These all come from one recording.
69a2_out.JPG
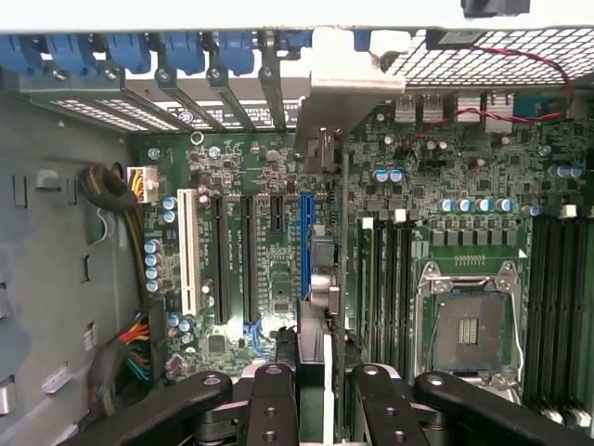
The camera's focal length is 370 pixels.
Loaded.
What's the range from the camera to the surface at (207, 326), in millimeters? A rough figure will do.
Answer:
262 mm
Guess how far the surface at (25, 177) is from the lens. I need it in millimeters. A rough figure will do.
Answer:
156 mm
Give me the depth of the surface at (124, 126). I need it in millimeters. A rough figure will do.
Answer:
220 mm
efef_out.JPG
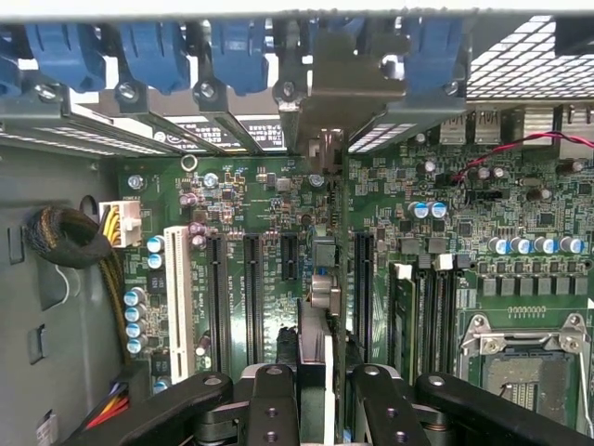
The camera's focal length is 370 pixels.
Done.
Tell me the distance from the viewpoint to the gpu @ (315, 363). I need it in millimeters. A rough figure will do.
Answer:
118 mm
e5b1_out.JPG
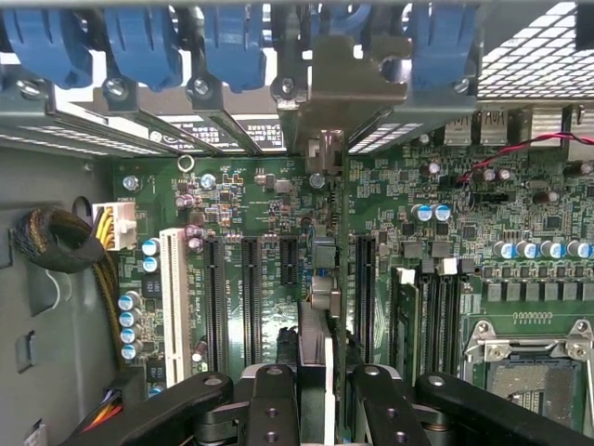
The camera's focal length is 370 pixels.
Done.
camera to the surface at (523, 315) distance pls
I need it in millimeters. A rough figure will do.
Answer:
202 mm
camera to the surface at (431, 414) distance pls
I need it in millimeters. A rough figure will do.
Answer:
94 mm
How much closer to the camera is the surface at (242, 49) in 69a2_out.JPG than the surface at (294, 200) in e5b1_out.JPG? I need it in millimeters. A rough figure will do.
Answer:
67 mm
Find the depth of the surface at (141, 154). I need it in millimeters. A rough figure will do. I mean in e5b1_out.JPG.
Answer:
184 mm
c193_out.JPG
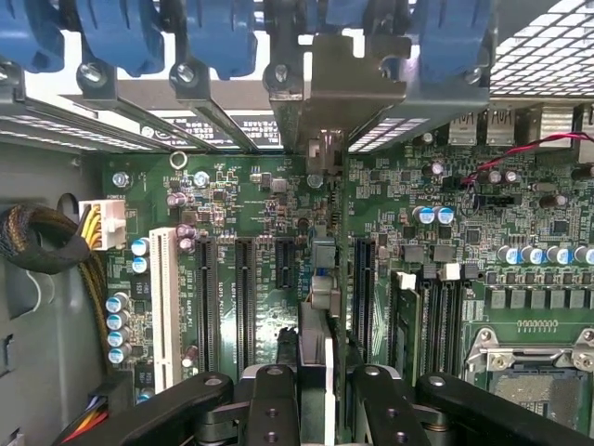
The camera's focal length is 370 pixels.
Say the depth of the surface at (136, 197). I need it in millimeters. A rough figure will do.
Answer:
188 mm
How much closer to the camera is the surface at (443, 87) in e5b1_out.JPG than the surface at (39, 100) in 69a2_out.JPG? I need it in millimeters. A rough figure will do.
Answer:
68 mm
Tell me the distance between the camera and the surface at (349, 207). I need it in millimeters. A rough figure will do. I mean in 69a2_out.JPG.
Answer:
255 mm
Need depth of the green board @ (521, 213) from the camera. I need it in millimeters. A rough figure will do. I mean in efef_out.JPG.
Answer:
203 mm
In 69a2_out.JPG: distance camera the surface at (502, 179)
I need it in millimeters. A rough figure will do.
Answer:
253 mm
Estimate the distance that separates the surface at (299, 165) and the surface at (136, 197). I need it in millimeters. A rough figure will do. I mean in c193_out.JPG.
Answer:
85 mm
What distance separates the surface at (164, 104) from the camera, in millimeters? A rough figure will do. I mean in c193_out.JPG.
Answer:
92 mm
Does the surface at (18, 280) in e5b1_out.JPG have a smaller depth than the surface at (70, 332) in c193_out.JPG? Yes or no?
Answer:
yes
